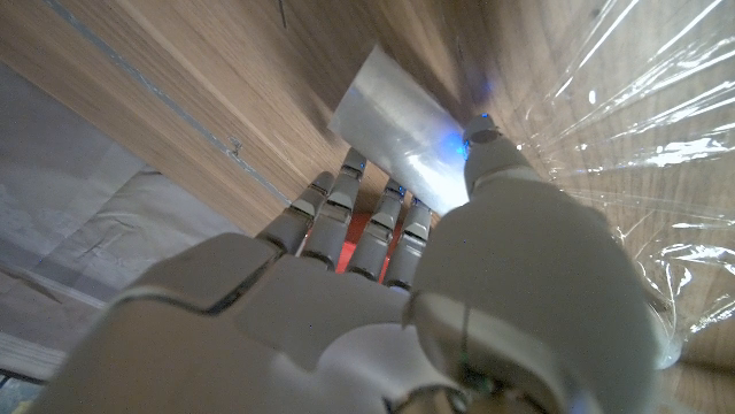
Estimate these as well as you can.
- what's the gap in depth from the spot at (261, 136) to the spot at (226, 170)
Options: 43 mm | 92 mm
- 92 mm
- How far are the spot at (314, 114) and the spot at (85, 71) from each other?
Options: 283 mm | 1739 mm | 519 mm | 950 mm
- 283 mm
- At what distance from the camera does the spot at (146, 54) appear?
Options: 141 mm | 210 mm
- 210 mm
- Give me the range from the camera to the spot at (314, 114).
Options: 123 mm | 190 mm
- 190 mm
- Depth reading at the spot at (334, 85)?
Options: 77 mm | 342 mm | 162 mm
- 162 mm
- From the spot at (146, 54), how far is the spot at (334, 85)?
Options: 335 mm | 175 mm
- 175 mm
